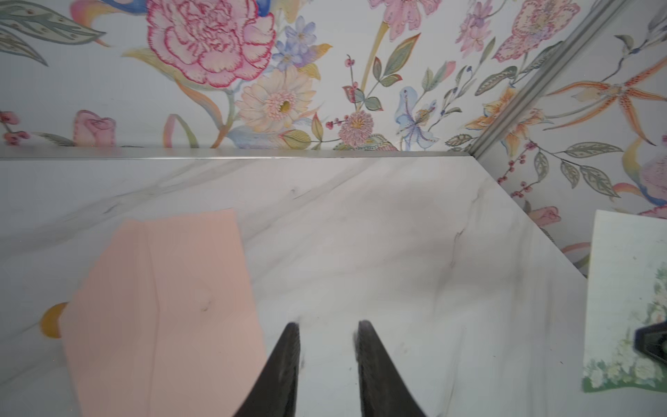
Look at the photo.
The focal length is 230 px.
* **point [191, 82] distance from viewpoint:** 340 mm
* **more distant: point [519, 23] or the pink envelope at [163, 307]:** point [519, 23]
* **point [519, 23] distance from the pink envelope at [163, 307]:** 760 mm
